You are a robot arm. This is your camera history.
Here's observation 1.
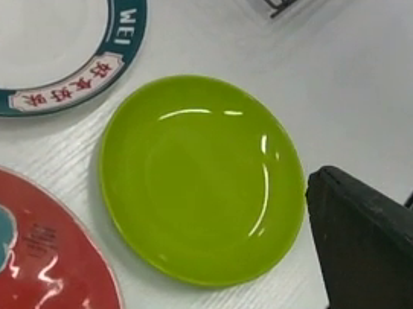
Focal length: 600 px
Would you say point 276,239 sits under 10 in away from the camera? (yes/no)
no

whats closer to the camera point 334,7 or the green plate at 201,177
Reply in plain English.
Should be the green plate at 201,177.

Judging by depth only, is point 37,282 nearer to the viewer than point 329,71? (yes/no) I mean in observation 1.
yes

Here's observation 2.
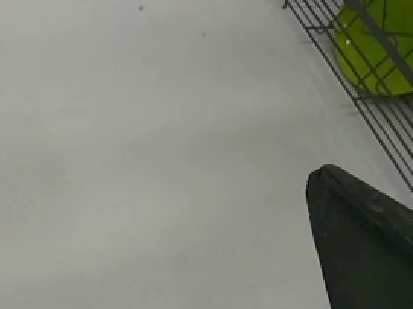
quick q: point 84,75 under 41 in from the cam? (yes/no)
yes

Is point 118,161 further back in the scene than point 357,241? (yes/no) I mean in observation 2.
yes

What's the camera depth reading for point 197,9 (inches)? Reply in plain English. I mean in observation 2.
It's roughly 26.5 in from the lens.

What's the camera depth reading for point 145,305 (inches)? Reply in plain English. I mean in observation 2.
17.5 in or so.

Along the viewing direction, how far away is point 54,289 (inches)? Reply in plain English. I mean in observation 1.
That's 13.7 in.

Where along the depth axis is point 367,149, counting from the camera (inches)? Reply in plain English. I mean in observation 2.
That's 24.6 in.

